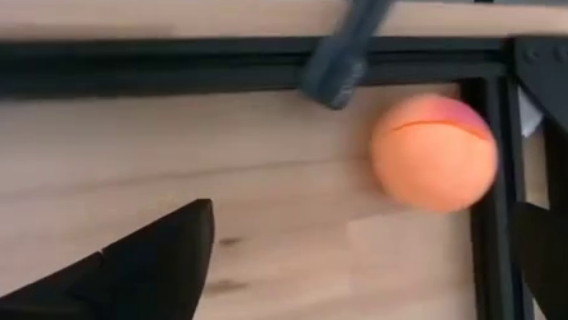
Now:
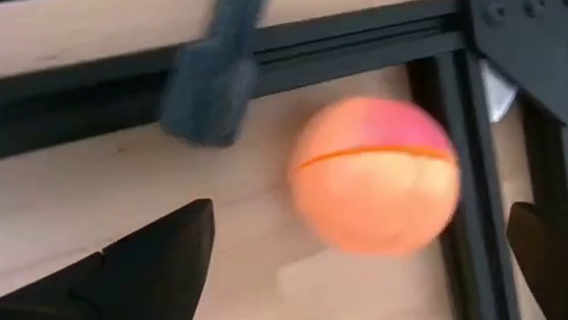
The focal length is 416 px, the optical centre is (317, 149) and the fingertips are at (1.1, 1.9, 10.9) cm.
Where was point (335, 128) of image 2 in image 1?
[412, 109]
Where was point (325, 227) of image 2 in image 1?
[397, 178]
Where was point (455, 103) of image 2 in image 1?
[495, 115]
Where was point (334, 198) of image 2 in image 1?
[408, 154]
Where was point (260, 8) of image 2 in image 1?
[379, 22]
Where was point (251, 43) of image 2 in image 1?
[367, 45]
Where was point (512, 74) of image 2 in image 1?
[541, 101]
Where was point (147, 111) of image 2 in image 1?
[283, 79]
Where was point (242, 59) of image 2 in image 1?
[362, 52]
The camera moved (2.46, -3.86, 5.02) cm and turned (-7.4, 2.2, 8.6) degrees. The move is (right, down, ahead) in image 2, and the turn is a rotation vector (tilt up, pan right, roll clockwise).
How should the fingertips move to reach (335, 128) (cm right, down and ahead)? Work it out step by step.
Match in image 1: (412, 109)
Lens distortion: small
With the camera's turn undone = (412, 109) rotated by (7.4, -2.2, -8.6) degrees = (386, 42)
Parallax in y = 42 - 128 = -86 px
Pixels from centre = 42 - 149 = -107 px
Depth = (focal length * move down - pixels from centre * move ahead) / parallax = (416 * (-3.86) - (-107) * 5.02) / (-86) = (-1605.76 - (-537.14)) / (-86) = -1068.62 / (-86) = 12.4 cm
Right of the camera = (x - centre x) * depth / focal length = (335 - 317) * 12.4 / 416 = 0.5 cm
Down from the camera = (y - centre y) * depth / focal length = (128 - 149) * 12.4 / 416 = -0.6 cm
Offset = (right, down, depth) - fingertips = (0.5, -0.6, 12.4) - (1.1, 1.9, 10.9) = (-0.6, -2.5, 1.5) cm
Between the fingers? no
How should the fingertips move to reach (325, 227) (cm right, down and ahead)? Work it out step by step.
Match in image 1: (397, 178)
Lens distortion: small
With the camera's turn undone = (397, 178) rotated by (7.4, -2.2, -8.6) degrees = (380, 113)
Parallax in y = 113 - 227 = -114 px
Pixels from centre = 113 - 149 = -36 px
Depth = (focal length * move down - pixels from centre * move ahead) / parallax = (416 * (-3.86) - (-36) * 5.02) / (-114) = (-1605.76 - (-180.72)) / (-114) = -1425.04 / (-114) = 12.5 cm
Right of the camera = (x - centre x) * depth / focal length = (325 - 317) * 12.5 / 416 = 0.2 cm
Down from the camera = (y - centre y) * depth / focal length = (227 - 149) * 12.5 / 416 = 2.3 cm
Offset = (right, down, depth) - fingertips = (0.2, 2.3, 12.5) - (1.1, 1.9, 10.9) = (-0.9, 0.4, 1.6) cm
Between the fingers? maybe
